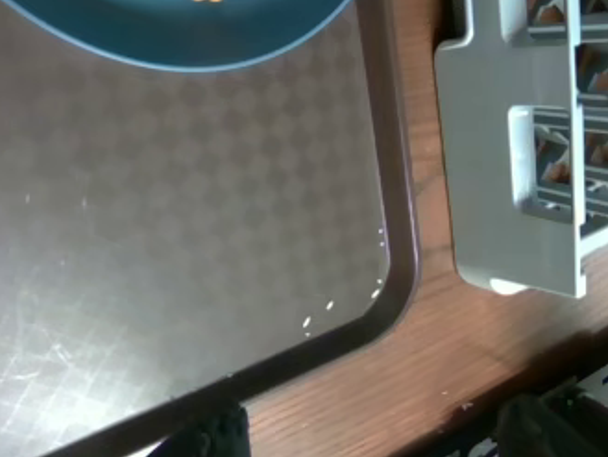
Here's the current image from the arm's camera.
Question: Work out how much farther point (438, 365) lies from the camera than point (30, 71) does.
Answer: 15.6 centimetres

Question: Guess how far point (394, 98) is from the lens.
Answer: 34.3 centimetres

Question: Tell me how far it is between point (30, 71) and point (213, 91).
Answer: 8.1 centimetres

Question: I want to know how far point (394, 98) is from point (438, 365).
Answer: 19.7 centimetres

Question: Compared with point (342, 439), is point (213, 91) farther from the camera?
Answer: no

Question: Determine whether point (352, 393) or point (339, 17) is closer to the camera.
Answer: point (339, 17)

